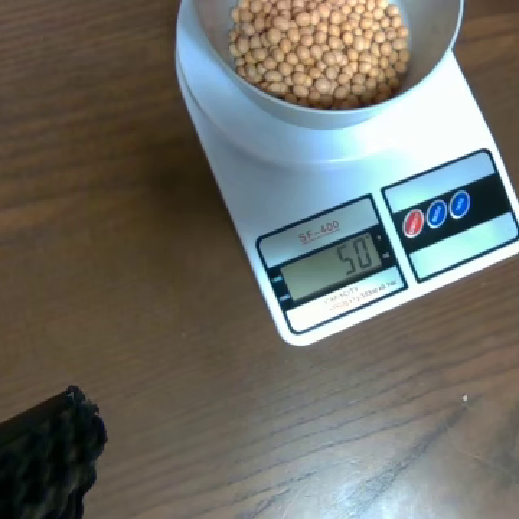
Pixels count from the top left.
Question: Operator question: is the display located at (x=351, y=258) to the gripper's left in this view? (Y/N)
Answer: N

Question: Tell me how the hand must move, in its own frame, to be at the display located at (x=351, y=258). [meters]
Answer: It's 0.015 meters right, 0.038 meters down and 0.155 meters forward.

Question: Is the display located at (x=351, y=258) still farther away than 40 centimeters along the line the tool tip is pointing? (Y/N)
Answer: N

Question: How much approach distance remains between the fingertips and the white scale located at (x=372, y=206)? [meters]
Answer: Something like 0.169 meters.

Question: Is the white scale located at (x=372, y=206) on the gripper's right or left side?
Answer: The answer is right.

